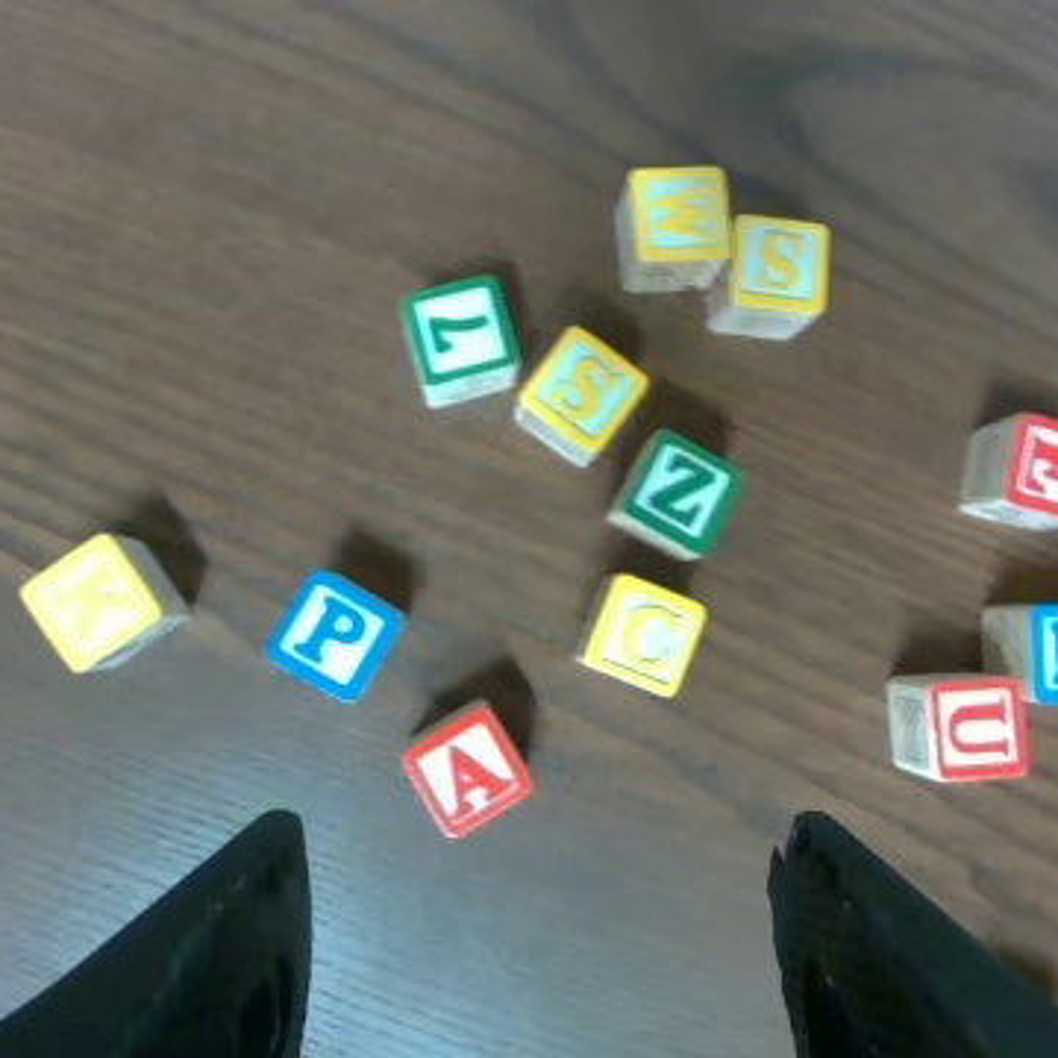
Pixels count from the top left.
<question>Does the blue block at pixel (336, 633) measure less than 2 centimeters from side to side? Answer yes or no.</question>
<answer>No</answer>
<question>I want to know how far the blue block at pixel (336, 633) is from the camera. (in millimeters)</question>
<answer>281 millimeters</answer>
